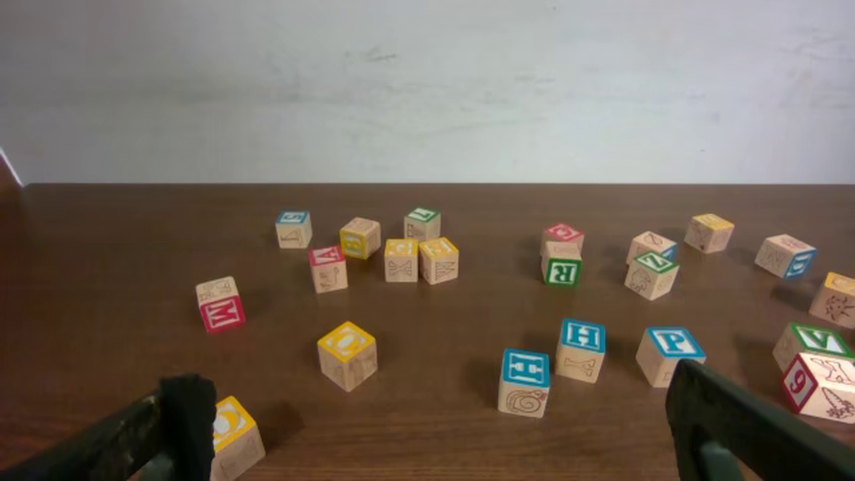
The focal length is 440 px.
To move the blue-faced cube at column 669, row 345 farther from the frame's centre, would a left or right pan of the camera help? left
Which way should I slide the picture under the crop box to centre the blue-faced cube at column 669, row 345, right or left? left
